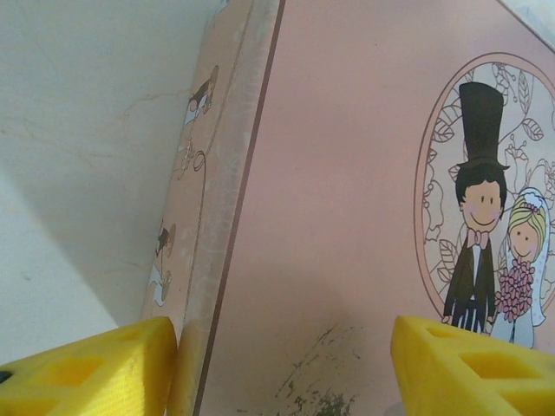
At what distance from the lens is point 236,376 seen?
8.5 cm

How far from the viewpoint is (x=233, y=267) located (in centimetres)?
8.5

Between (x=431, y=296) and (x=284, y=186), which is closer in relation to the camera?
(x=284, y=186)

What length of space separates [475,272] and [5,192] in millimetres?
181

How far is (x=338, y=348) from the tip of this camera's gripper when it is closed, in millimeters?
19

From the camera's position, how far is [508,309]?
0.138 meters

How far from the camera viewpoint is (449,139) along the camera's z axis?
0.125m

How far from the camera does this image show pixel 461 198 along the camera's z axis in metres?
0.128

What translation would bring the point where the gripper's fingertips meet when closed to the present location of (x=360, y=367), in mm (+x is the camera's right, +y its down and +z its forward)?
(24, 14, 11)

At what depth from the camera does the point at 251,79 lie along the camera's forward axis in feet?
0.290

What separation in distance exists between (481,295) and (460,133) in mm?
63

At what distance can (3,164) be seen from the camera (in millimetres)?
126

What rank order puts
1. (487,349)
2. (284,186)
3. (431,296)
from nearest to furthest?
(487,349) < (284,186) < (431,296)

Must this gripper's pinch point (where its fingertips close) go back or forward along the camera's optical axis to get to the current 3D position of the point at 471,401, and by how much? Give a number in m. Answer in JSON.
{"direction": "back", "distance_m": 0.037}

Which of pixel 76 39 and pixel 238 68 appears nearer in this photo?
pixel 238 68

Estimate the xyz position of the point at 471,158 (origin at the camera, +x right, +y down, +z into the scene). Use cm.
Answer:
(7.5, -1.9, 13.1)

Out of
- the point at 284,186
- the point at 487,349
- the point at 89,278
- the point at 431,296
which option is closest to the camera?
the point at 487,349

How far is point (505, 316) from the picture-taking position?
0.137 m

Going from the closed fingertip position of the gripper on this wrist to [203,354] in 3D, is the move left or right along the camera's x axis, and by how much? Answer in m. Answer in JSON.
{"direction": "left", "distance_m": 0.019}

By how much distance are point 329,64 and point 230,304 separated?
72mm

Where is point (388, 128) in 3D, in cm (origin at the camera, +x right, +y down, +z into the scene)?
(3.6, -2.6, 11.0)

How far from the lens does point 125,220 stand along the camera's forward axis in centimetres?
14.7

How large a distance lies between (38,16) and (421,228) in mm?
164

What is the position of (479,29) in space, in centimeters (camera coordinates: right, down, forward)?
(7.9, -7.0, 13.2)

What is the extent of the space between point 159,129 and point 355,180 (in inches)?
3.76
